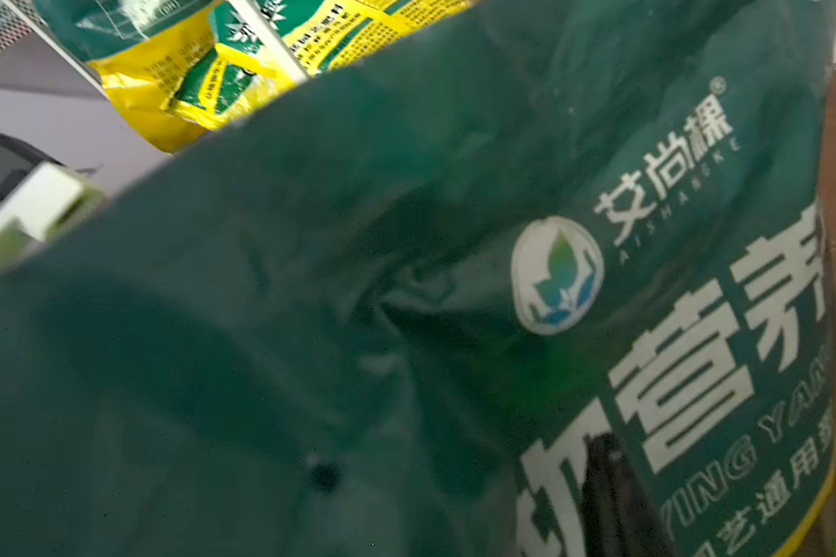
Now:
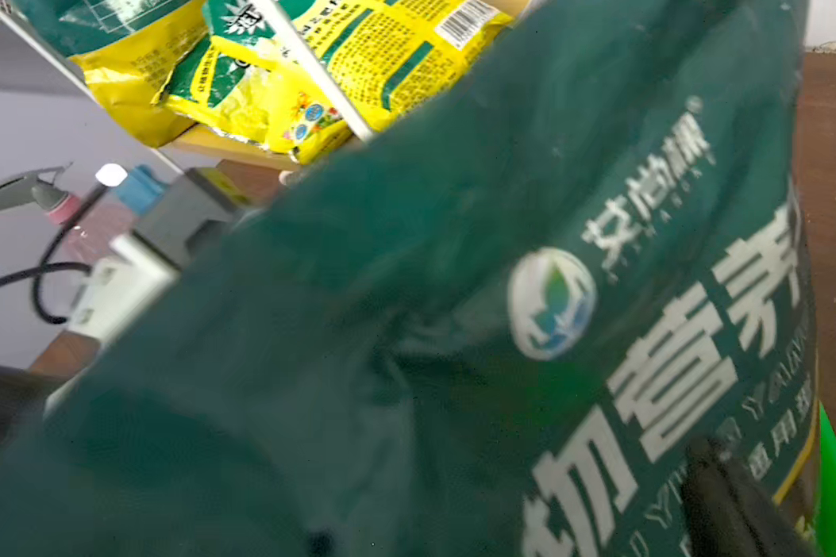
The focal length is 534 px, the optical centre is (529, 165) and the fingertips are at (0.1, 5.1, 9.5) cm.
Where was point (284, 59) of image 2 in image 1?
[280, 68]
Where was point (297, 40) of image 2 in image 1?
[283, 51]
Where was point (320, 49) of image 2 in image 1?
[317, 58]
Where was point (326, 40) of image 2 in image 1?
[324, 49]
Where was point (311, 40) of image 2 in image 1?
[310, 49]
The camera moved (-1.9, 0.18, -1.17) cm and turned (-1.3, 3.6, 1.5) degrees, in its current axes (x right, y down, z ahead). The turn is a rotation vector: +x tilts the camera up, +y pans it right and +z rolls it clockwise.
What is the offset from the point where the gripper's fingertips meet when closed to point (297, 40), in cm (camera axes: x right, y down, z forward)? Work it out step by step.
Match in image 1: (283, 51)
Lens distortion: small
With the camera's turn undone = (283, 51) rotated by (1.3, -3.6, -1.5) degrees = (236, 42)
Parallax in x = 236 - 297 = -61 px
Pixels from centre = 236 - 529 = -293 px
Depth = (focal length × move right - pixels from centre × move ahead) / parallax = (534 × (-1.9) - (-293) × (-1.17)) / (-61) = (-1014.6 - 342.81) / (-61) = -1357.41 / (-61) = 22.3 cm
Right of the camera ≈ -9.7 cm
Down from the camera ≈ -4.8 cm
Offset = (right, down, depth) - fingertips = (-9.7, -4.8, 22.3) - (0.1, 5.1, 9.5) = (-9.8, -9.9, 12.8) cm
Would closing now pinch that exact spot? no
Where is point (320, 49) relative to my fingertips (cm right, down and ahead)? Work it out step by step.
Match in image 1: (317, 58)
Lens distortion: small
With the camera's turn undone = (317, 58) rotated by (1.3, -3.6, -1.5) degrees = (273, 48)
Parallax in x = 273 - 320 = -47 px
Pixels from centre = 273 - 529 = -256 px
Depth = (focal length × move right - pixels from centre × move ahead) / parallax = (534 × (-1.9) - (-256) × (-1.17)) / (-47) = (-1014.6 - 299.52) / (-47) = -1314.12 / (-47) = 28.0 cm
Right of the camera ≈ -10.9 cm
Down from the camera ≈ -5.6 cm
Offset = (right, down, depth) - fingertips = (-10.9, -5.6, 28.0) - (0.1, 5.1, 9.5) = (-11.0, -10.7, 18.5) cm
Would closing now pinch that exact spot? no
